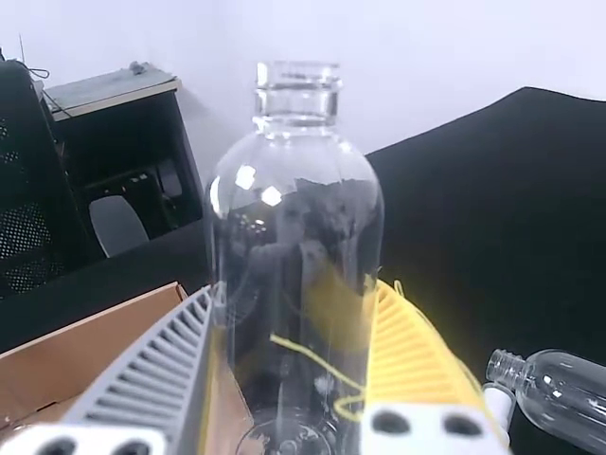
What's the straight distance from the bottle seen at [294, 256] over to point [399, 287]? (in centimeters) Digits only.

29

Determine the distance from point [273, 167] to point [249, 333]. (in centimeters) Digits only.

4

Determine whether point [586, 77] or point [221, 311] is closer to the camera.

point [221, 311]

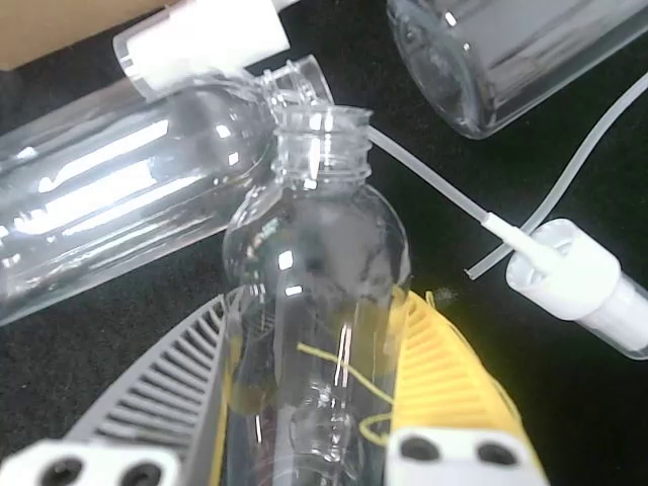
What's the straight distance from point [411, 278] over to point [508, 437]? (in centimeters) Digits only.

7

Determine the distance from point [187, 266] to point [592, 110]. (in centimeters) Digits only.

13

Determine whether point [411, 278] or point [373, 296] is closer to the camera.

point [373, 296]

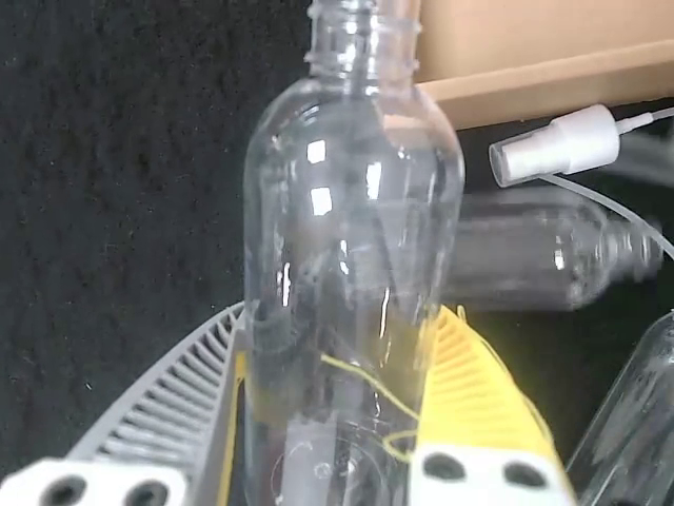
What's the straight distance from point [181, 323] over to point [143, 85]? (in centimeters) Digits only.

12

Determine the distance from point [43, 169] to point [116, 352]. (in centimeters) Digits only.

10

